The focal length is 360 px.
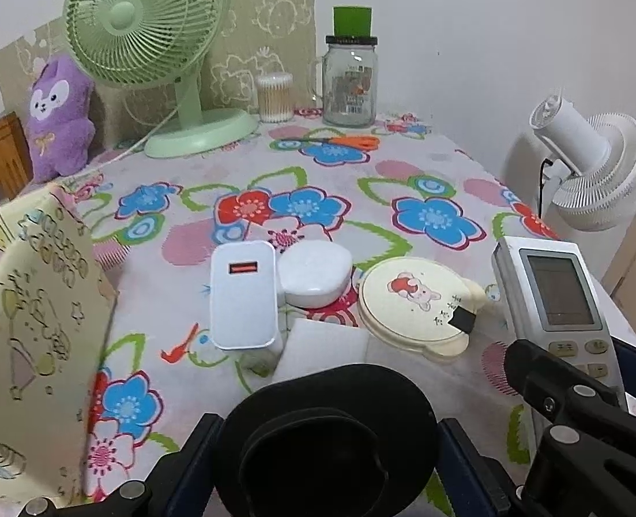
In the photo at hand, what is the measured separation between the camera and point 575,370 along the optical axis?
85 mm

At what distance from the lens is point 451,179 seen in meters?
0.365

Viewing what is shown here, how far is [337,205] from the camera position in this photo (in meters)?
0.311

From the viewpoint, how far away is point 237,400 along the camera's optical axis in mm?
165

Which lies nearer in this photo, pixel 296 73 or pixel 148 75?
pixel 148 75

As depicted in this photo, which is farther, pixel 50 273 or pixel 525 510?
pixel 50 273

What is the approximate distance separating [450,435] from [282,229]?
0.718 ft

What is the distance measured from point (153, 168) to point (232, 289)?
1.174ft

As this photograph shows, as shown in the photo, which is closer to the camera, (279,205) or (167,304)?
(167,304)

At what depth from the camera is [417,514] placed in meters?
0.111

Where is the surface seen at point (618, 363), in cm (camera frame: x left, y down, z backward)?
(-12.6, 3.6, -10.4)

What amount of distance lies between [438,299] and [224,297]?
0.424 feet

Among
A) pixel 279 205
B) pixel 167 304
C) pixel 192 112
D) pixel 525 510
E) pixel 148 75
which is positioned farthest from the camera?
pixel 192 112

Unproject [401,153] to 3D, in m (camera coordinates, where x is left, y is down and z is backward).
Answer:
(-0.100, -0.133, -0.417)

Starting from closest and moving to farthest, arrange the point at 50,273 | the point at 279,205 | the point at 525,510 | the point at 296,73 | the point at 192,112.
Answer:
1. the point at 525,510
2. the point at 50,273
3. the point at 279,205
4. the point at 192,112
5. the point at 296,73

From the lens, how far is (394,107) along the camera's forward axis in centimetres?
62.1

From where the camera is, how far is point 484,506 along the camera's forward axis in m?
0.057

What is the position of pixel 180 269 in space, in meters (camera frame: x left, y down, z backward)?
(0.101, 0.005, -0.249)

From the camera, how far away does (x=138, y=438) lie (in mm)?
146

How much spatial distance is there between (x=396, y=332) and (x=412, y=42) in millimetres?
590

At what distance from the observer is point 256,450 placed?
81 millimetres

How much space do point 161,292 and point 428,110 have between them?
0.612 metres

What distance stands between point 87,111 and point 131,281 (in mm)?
427
